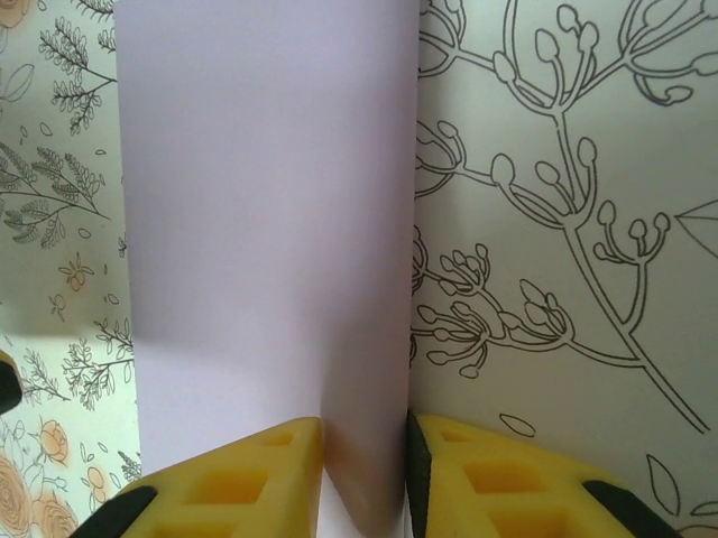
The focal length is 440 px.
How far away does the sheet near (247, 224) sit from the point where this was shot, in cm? Looks like 10.5 centimeters.
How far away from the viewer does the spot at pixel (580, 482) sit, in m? Maybe 0.063 meters.
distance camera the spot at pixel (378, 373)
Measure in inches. Depth: 3.7 inches.
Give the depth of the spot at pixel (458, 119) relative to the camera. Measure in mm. Roughly 81 millimeters from the viewpoint.
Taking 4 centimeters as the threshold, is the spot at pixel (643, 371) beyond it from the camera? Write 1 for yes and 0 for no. 1
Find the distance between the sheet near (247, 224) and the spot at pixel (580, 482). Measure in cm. Around 8.4 centimeters, point to point.
